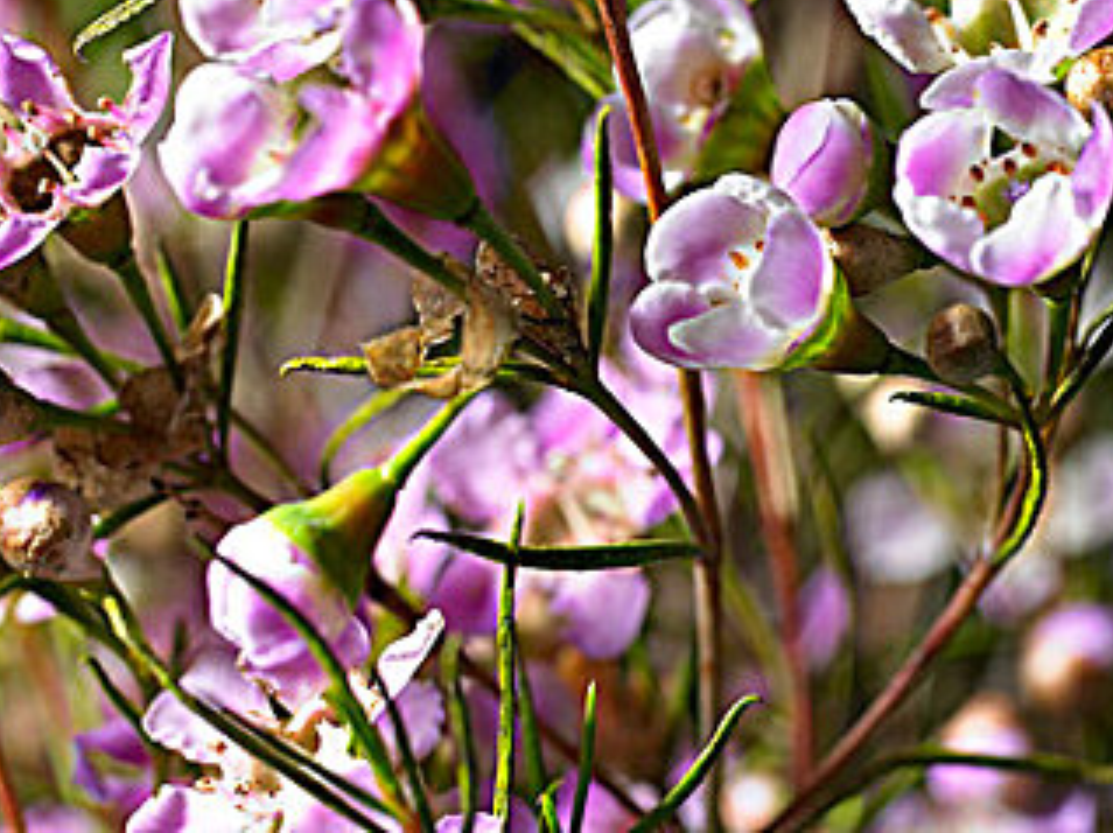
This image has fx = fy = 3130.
I'm about to grab the purple flower at column 554, row 502. How wide is it?
The purple flower at column 554, row 502 measures 2 cm across.
What's the z-distance of the green stem at column 232, row 330 from the camera?
Along the camera's viewing axis, the green stem at column 232, row 330 is 17 cm out.
Of the purple flower at column 554, row 502 and the pink flower at column 316, row 127, which has the smaller depth?
Out of the purple flower at column 554, row 502 and the pink flower at column 316, row 127, closest to the camera is the pink flower.
